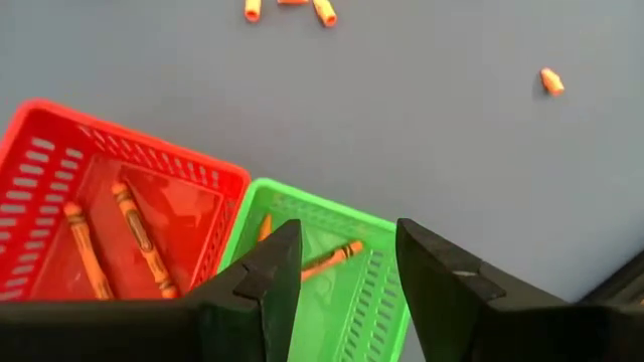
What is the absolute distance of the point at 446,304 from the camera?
0.075m

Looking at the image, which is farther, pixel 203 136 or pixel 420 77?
pixel 420 77

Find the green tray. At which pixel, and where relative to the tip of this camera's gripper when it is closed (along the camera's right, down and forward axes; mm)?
(342, 262), offset (5, 43, 130)

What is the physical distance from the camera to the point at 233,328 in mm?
42

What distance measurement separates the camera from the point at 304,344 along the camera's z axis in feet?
0.752

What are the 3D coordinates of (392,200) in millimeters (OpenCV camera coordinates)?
(56, 17, 255)

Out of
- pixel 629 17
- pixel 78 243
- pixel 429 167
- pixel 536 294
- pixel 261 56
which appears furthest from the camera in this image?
pixel 629 17

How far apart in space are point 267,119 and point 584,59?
31.2cm

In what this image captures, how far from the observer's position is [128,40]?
0.219 metres

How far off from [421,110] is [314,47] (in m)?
0.099

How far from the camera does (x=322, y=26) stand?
0.253 metres

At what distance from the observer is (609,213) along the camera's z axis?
1.002 feet

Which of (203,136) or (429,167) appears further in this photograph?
(429,167)

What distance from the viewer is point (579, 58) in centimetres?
31.2

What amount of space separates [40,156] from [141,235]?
0.221 ft

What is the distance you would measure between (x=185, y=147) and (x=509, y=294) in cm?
21.1

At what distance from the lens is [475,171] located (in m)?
0.275

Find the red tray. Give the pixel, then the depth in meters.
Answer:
(60,172), 0.186 meters

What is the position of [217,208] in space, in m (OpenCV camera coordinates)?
(-0.070, 0.020, 0.221)
